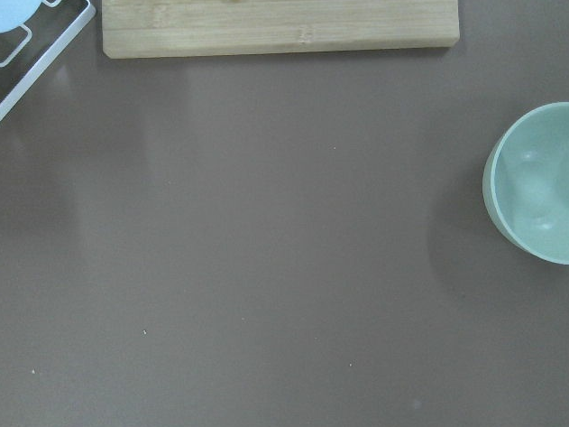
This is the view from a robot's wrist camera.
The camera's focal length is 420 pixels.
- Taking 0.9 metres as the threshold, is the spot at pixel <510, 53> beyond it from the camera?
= No
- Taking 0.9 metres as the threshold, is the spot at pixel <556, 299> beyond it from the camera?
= No
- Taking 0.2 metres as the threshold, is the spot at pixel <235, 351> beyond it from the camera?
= Yes
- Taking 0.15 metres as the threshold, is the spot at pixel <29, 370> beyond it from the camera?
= Yes
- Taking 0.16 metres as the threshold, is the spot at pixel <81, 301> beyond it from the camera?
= Yes
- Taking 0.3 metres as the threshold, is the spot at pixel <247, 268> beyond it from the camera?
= Yes
